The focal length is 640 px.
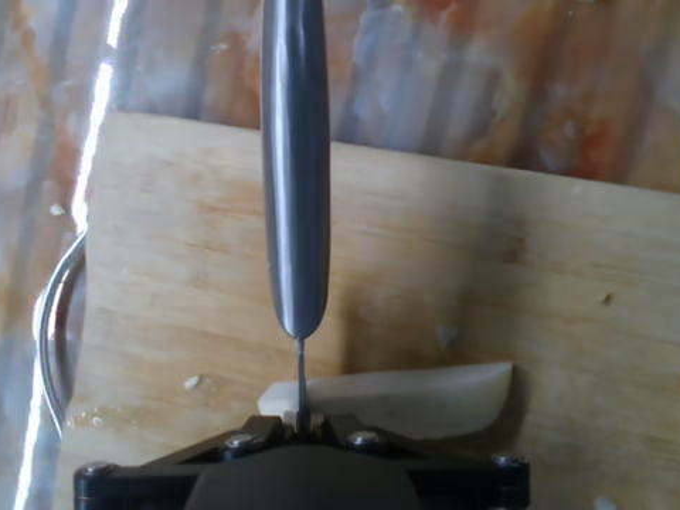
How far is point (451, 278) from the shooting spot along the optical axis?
0.276 metres

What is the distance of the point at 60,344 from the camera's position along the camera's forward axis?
1.109 ft

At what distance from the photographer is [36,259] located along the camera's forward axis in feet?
1.109

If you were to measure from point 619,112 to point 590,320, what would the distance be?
0.289 ft

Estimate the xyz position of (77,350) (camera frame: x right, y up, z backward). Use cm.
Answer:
(-14.0, -5.1, -33.7)

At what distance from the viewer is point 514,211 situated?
0.268 meters

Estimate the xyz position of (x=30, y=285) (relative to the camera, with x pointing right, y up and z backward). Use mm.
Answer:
(-167, -16, -340)

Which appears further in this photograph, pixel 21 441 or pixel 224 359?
pixel 21 441

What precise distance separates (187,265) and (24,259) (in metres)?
0.104

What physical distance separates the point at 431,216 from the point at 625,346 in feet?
0.306

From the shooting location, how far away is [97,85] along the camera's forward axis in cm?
32.2

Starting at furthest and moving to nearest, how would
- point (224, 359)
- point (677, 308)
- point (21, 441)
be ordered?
1. point (21, 441)
2. point (224, 359)
3. point (677, 308)

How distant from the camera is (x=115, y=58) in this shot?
319 millimetres

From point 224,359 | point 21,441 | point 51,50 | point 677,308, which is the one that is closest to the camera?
point 677,308

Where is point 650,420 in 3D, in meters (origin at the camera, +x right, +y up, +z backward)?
(0.125, -0.066, -0.264)

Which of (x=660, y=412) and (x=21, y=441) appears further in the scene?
(x=21, y=441)

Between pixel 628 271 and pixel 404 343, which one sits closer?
pixel 628 271

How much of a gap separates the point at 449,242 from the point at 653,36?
0.387 ft

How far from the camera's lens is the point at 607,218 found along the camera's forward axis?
10.28 inches

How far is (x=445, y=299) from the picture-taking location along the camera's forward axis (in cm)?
27.7

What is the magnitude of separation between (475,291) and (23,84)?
0.254 m

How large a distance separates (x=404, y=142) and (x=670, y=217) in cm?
11.2

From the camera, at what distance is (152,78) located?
1.037 ft
